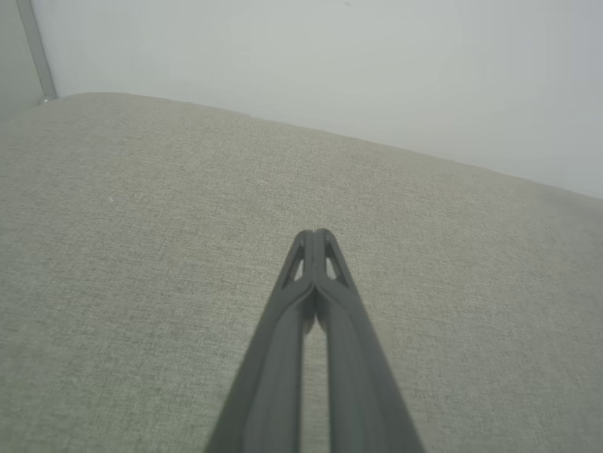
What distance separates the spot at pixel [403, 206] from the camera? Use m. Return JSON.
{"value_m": 0.318}
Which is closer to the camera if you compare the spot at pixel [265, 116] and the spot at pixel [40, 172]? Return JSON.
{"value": "spot at pixel [40, 172]"}
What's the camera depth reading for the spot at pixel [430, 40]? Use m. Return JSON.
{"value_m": 0.508}
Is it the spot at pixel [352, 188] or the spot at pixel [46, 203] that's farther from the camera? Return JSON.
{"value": "spot at pixel [352, 188]"}
